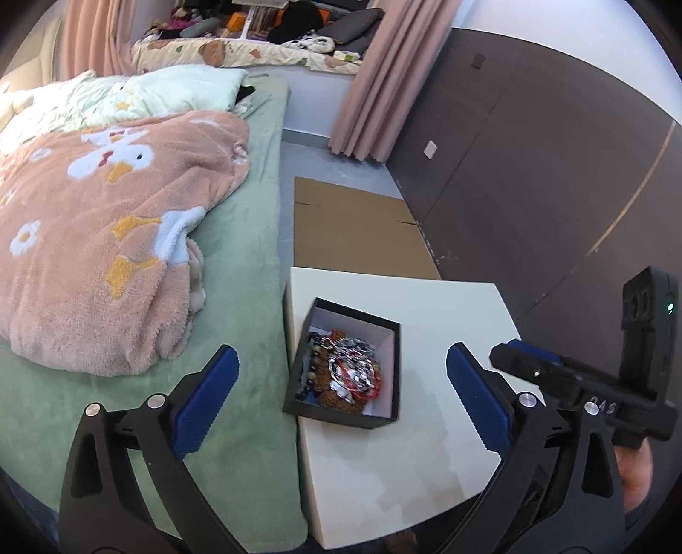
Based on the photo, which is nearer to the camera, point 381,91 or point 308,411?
point 308,411

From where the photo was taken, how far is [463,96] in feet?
3.405

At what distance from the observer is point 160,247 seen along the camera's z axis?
244 millimetres

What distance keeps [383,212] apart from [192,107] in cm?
110.0

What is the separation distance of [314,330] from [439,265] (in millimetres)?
1058

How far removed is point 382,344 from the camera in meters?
0.318

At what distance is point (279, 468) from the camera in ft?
0.679

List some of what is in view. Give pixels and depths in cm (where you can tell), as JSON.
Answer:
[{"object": "pink blanket", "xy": [114, 238]}, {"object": "green bedsheet", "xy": [239, 447], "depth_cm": 20.6}]

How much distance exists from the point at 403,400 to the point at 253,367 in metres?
0.189

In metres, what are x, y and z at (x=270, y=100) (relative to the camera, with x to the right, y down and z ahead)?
(-0.285, -0.692, 0.856)

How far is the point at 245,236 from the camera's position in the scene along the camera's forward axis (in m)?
0.386

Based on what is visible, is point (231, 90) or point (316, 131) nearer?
point (231, 90)

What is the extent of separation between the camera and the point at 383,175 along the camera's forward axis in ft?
5.647

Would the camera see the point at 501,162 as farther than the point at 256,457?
Yes

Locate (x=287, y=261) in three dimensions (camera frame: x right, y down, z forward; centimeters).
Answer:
(-20.4, -4.7, 98.3)

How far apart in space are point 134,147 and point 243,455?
1.526 feet

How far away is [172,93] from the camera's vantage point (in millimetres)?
490

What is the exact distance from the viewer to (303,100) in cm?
140.5
